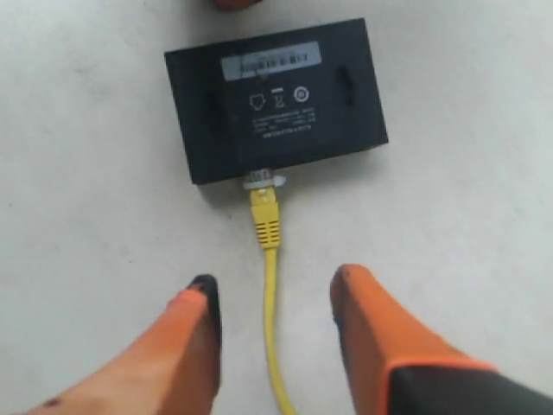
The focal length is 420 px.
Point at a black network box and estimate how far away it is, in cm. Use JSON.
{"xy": [281, 99], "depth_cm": 17.2}
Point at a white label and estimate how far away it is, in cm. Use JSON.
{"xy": [273, 60], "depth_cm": 17.2}
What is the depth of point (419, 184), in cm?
19.9
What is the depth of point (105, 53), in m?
0.187
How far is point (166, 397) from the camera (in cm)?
6.3
